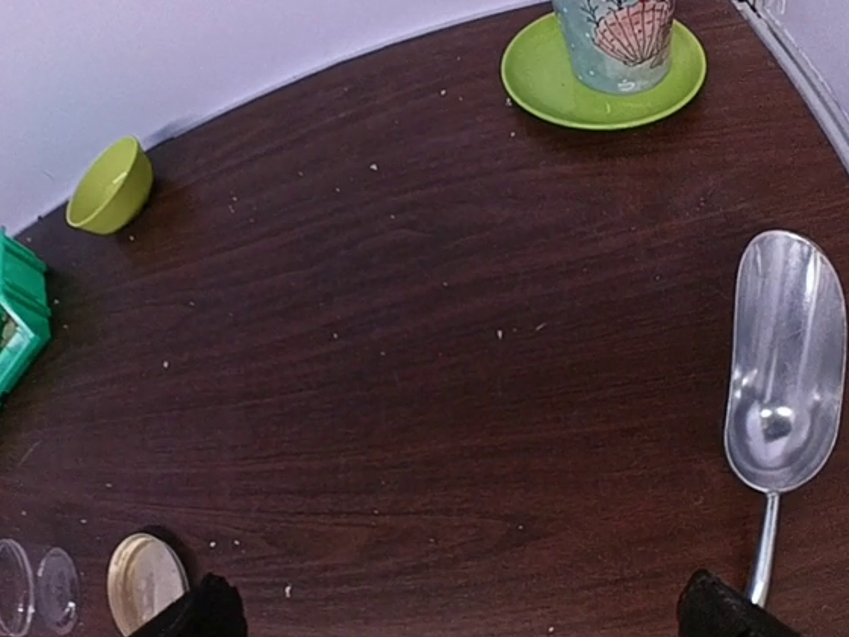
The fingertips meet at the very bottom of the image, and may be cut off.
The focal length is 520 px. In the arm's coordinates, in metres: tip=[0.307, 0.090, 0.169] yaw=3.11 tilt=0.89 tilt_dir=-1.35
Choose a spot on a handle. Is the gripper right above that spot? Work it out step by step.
Handle: pixel (764, 552)
Spot straight below the gripper: (554, 578)
Offset right in the picture ≈ 0.103 m
Offset up in the picture ≈ -0.001 m
Picture right, in the arm's axes = (cos(yaw), sin(yaw)) = (cos(3.11), sin(3.11)) = (-1.000, 0.032)
Picture up, in the arm's axes = (-sin(yaw), cos(yaw)) = (-0.032, -1.000)
Move = offset right × picture right + offset up × picture up = 0.103 × (-1.000, 0.032) + (-0.001) × (-0.032, -1.000) = (-0.103, 0.004) m
Target = tip + move = (0.307, 0.090) + (-0.103, 0.004) = (0.204, 0.094) m
Distance to move = √((-0.103)² + 0.004²) = 0.103 m
Lined up (within 0.02 m)? 0.103 ≥ 0.02, so no
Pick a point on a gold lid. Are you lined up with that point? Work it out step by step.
Gold lid: pixel (147, 575)
Spot straight below the gripper: (554, 578)
Offset right in the picture ≈ -0.280 m
Offset up in the picture ≈ -0.016 m
Picture right, in the arm's axes = (cos(yaw), sin(yaw)) = (cos(3.11), sin(3.11)) = (-1.000, 0.032)
Picture up, in the arm's axes = (-sin(yaw), cos(yaw)) = (-0.032, -1.000)
Move = offset right × picture right + offset up × picture up = -0.280 × (-1.000, 0.032) + (-0.016) × (-0.032, -1.000) = (0.281, 0.007) m
Target = tip + move = (0.307, 0.090) + (0.281, 0.007) = (0.588, 0.097) m
Distance to move = √(0.281² + 0.007²) = 0.281 m
Lined up (within 0.02 m)? 0.281 ≥ 0.02, so no
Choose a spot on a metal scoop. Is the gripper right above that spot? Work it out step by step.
Metal scoop: pixel (792, 310)
Spot straight below the gripper: (554, 578)
Offset right in the picture ≈ 0.124 m
Offset up in the picture ≈ 0.101 m
Picture right, in the arm's axes = (cos(yaw), sin(yaw)) = (cos(3.11), sin(3.11)) = (-1.000, 0.032)
Picture up, in the arm's axes = (-sin(yaw), cos(yaw)) = (-0.032, -1.000)
Move = offset right × picture right + offset up × picture up = 0.124 × (-1.000, 0.032) + 0.101 × (-0.032, -1.000) = (-0.127, -0.097) m
Target = tip + move = (0.307, 0.090) + (-0.127, -0.097) = (0.180, -0.007) m
Distance to move = √((-0.127)² + (-0.097)²) = 0.160 m
Lined up (within 0.02 m)? 0.160 ≥ 0.02, so no
